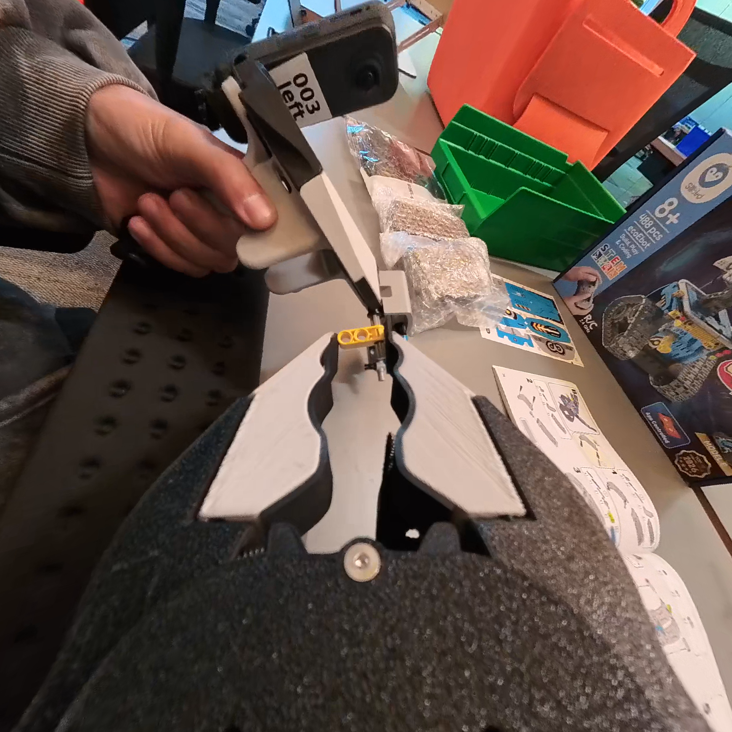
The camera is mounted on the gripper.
Question: From where this photo was taken, how far away is the kit box near (x=665, y=333)?
Answer: 14.6 in.

Question: From where this photo was taken, how far away is the point at (x=609, y=386)?
Answer: 16.1 in.

Question: How far away does the green bin near (x=527, y=202) sit from the point where this was shot?
Answer: 15.0 in.

Question: Less than 1.6 in between the lens and the point at (x=424, y=420)?
Answer: Nope.

Question: How far is the kit box near (x=665, y=333) located from the green bin near (x=527, y=202)?
Answer: 9.0 in.

Question: What is the depth value of the point at (x=538, y=165)?
Answer: 21.9 in.

Question: closer one? the point at (x=608, y=365) / the point at (x=84, y=466)
Answer: The point at (x=84, y=466).

